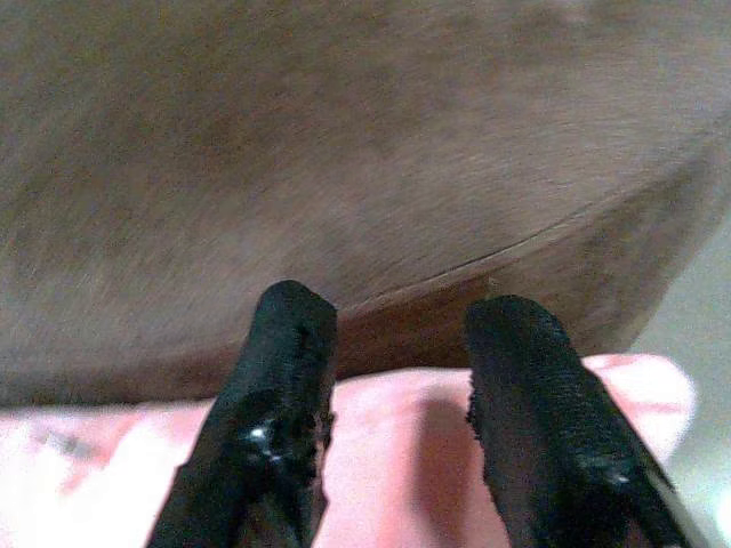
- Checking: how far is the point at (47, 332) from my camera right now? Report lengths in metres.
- 0.16m
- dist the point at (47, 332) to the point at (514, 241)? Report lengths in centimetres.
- 16cm
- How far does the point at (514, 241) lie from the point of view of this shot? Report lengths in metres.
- 0.16m
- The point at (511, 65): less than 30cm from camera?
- Yes
